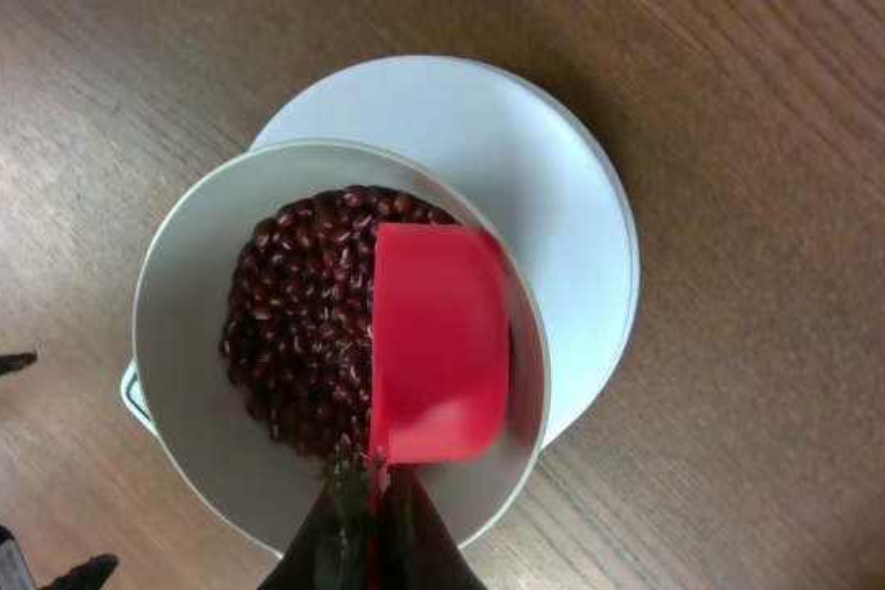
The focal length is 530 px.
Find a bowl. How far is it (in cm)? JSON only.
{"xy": [253, 481], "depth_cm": 16.6}
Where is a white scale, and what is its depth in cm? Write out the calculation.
Location: (443, 108)
Edge pixels: (350, 67), (623, 345)
Apparent size = √((623 − 350)² + (345 − 67)²) = 390 px
Real size ≈ 12.3 cm
Distance = focal length × real size / apparent size = 530 × 12.3 / 390 = 16.7 cm
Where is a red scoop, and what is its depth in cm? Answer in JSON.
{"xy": [440, 302], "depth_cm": 10.0}
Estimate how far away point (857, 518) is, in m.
0.185
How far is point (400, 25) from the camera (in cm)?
20.1
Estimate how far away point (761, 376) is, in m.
0.186
